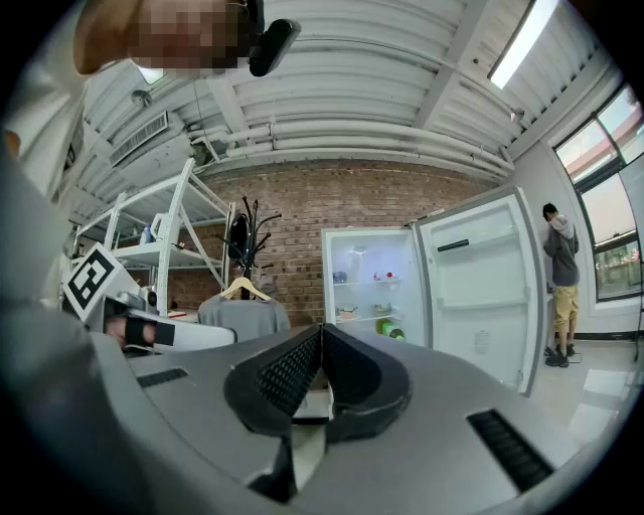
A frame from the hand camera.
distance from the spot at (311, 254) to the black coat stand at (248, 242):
56.4cm
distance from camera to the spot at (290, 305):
118.8cm
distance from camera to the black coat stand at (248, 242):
81.6cm
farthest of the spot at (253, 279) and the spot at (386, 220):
The spot at (386, 220)
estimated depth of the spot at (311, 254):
126.7cm
